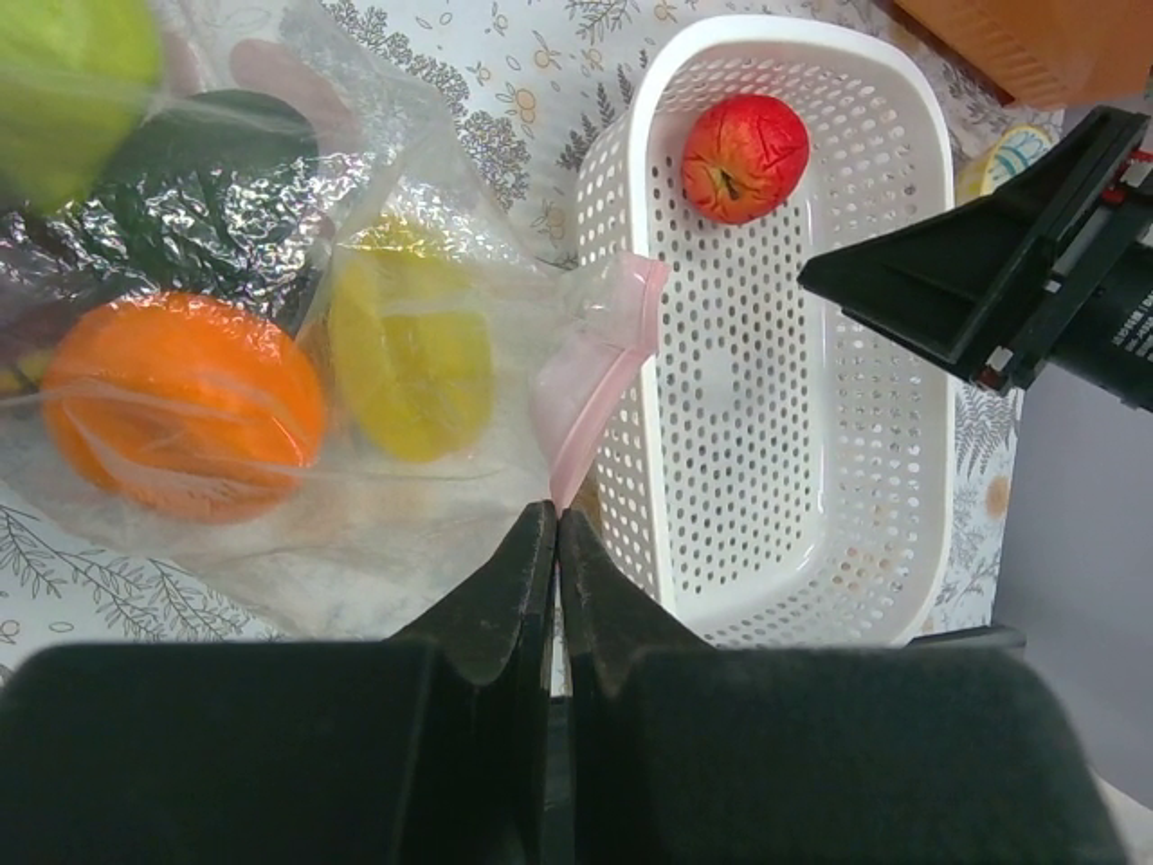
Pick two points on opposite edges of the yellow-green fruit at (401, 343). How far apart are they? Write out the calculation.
Real span ~ 6.2 cm
Edges: (331, 353), (486, 331)
Span in the image = sqrt((486 - 331)**2 + (353 - 331)**2) = 157 px
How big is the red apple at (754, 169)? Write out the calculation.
Real span ~ 6.2 cm
Edges: (701, 116), (784, 199)
Span in the image = sqrt((784 - 701)**2 + (199 - 116)**2) = 117 px
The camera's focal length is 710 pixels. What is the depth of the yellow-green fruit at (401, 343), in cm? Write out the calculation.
Distance = focal length * real span / span in the image = 710 * 6.2 / 157 = 28.0 cm
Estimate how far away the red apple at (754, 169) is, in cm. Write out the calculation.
Distance = focal length * real span / span in the image = 710 * 6.2 / 117 = 37.6 cm
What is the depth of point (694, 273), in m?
0.425
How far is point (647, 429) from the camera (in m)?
0.316
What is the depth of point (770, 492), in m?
0.481
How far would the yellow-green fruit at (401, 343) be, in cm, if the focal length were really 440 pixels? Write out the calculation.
Distance = focal length * real span / span in the image = 440 * 6.2 / 157 = 17.4 cm
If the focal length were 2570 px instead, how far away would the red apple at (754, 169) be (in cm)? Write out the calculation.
Distance = focal length * real span / span in the image = 2570 * 6.2 / 117 = 136.2 cm
